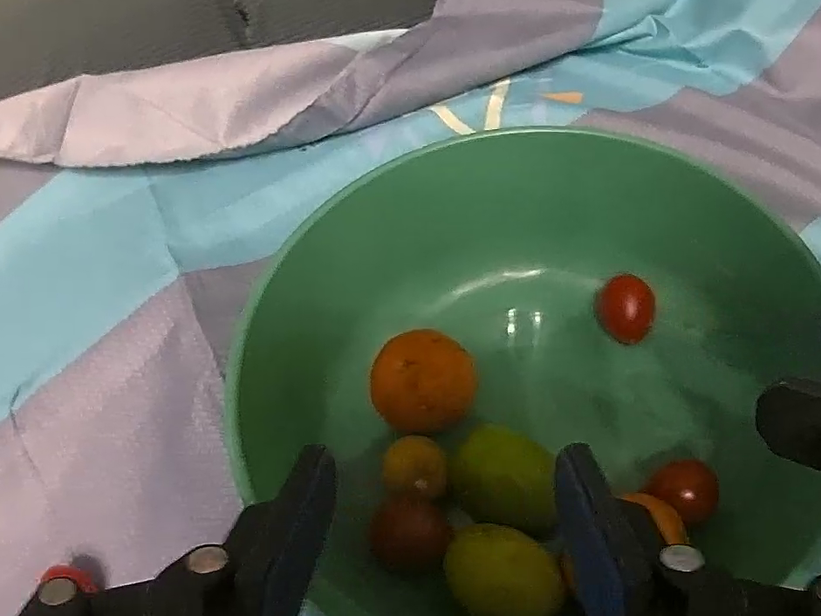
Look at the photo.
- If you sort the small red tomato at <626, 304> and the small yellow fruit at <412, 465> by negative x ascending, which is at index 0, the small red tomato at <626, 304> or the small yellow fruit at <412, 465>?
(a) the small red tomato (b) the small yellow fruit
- (a) the small red tomato
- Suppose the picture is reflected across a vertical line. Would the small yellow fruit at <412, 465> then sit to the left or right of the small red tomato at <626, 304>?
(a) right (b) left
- (a) right
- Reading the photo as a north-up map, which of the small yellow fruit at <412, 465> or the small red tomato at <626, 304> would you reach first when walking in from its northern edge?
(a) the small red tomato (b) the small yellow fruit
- (a) the small red tomato
